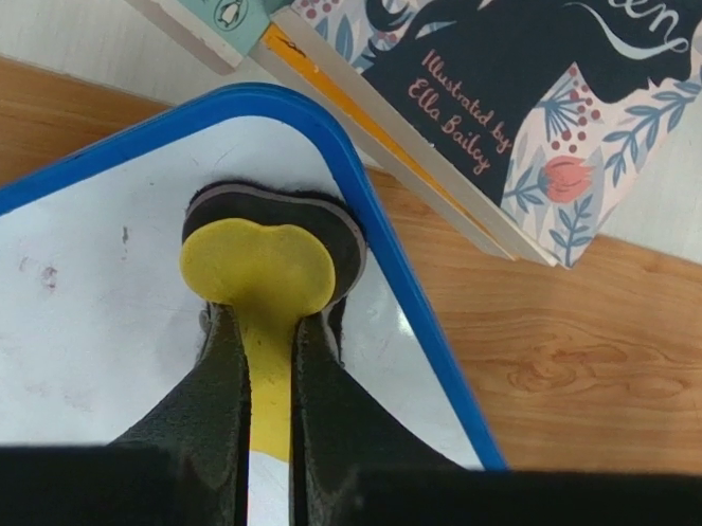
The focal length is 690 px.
quick q: the yellow eraser at (259, 268) under 30 centimetres from the cam? Answer yes or no. Answer: yes
25 centimetres: is point (244, 191) farther than that from the camera? Answer yes or no. Answer: no
Is it the case that point (432, 100) is closer to the camera than point (390, 420)? Answer yes or no. Answer: no
Which one is deeper in the image, point (554, 160) or point (213, 153)? Tell me briefly. Answer: Probably point (554, 160).
Between point (598, 91) and point (310, 304), which is at greater depth? Tell me briefly. Answer: point (598, 91)
Any idea how far point (244, 191) is from the yellow eraser at (259, 268)? (in centimeters) Tell me briefly. Answer: 1.8 centimetres or so.
In three-dimensional space, how far apart are point (213, 153) and point (432, 100)? (in centimeters) Tell me briefly. Answer: Straight line: 9.3 centimetres.
